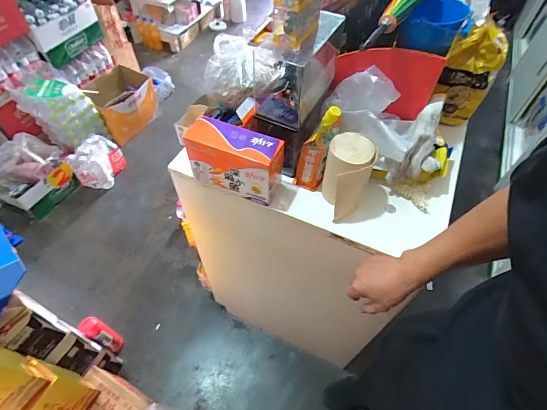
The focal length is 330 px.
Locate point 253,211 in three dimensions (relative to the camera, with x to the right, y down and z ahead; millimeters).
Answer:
(-44, 14, 722)

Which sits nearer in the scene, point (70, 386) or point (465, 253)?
point (465, 253)

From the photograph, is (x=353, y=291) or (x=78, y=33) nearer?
(x=353, y=291)

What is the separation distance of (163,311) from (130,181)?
0.868 metres

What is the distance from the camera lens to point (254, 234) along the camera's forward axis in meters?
0.786

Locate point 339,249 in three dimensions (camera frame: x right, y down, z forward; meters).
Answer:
(0.138, 0.093, 0.691)

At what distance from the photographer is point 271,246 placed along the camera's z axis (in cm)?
79.1

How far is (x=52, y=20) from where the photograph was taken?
5.664 ft

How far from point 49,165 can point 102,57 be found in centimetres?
78.7

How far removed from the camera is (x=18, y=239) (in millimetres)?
888

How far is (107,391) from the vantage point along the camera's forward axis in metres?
1.064

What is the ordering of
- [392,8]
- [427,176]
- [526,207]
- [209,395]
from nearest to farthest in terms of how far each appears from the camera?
[526,207]
[392,8]
[427,176]
[209,395]

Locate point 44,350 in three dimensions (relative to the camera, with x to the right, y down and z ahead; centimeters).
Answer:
(-65.0, 41.3, 94.5)

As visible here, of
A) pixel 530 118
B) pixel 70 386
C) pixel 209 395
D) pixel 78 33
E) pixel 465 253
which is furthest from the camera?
pixel 530 118

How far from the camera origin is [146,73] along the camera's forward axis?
7.624 feet

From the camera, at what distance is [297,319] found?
3.477 feet

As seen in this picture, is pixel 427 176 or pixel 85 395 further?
pixel 85 395

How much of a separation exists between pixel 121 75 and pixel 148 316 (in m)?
1.467

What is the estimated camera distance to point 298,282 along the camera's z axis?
87.2 cm

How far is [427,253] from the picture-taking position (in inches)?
21.30

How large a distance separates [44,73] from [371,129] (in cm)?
185.6

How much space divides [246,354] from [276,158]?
107.1cm

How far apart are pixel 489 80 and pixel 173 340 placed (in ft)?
4.706
